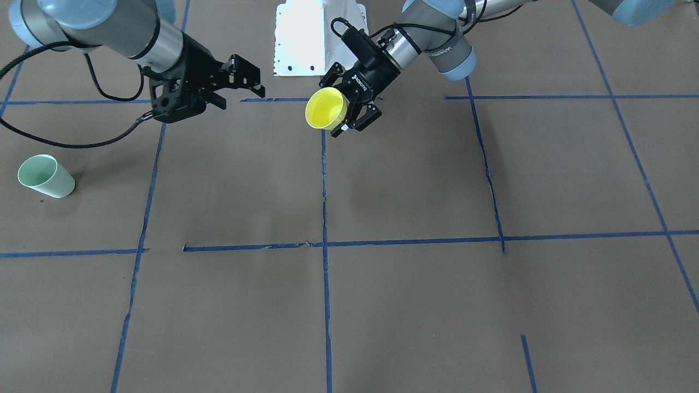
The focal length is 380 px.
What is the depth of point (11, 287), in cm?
76.7
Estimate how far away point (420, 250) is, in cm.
84.1
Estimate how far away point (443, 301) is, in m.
0.795
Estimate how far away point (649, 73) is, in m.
1.084
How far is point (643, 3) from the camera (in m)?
0.707
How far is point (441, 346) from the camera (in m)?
0.755
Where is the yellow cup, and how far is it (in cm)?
(324, 103), 76.3 cm
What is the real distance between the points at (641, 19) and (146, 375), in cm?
118.6
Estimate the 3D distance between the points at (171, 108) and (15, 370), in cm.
60.8
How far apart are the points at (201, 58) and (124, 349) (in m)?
0.570
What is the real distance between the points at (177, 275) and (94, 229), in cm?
21.6
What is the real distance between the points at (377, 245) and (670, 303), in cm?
64.3
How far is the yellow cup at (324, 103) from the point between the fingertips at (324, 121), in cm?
4.0
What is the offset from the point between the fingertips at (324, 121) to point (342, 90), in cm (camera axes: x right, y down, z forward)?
3.8, -5.6, -2.3
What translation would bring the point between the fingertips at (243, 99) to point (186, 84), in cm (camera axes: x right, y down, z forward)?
-5.1, 1.2, -12.9
